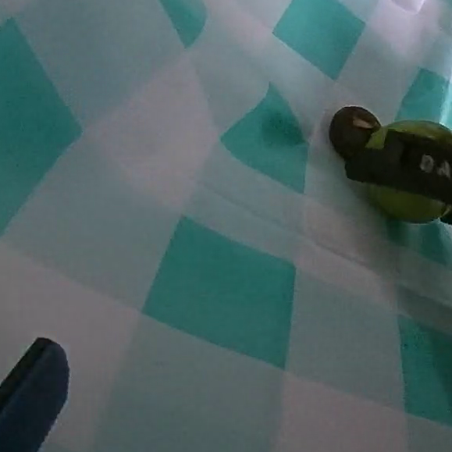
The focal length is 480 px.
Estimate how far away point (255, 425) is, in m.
0.147
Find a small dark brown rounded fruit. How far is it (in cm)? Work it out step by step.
Pixel: (354, 125)
Edges: (333, 147), (368, 111)
Apparent span = sqrt((368 - 333)**2 + (147 - 111)**2) = 50 px
True span ~ 3.3 cm
Distance from the camera = focal length * true span / apparent span = 480 * 3.3 / 50 = 31.7 cm
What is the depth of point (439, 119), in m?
0.349
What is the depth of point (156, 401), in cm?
13.7
